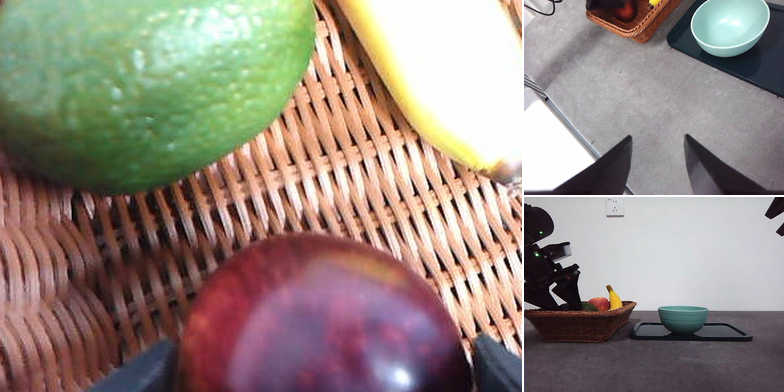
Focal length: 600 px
### What's the fingertip-to-target distance if the target is the plum located at column 323, row 375? Reply in plain English.
The gap is 1.5 cm.

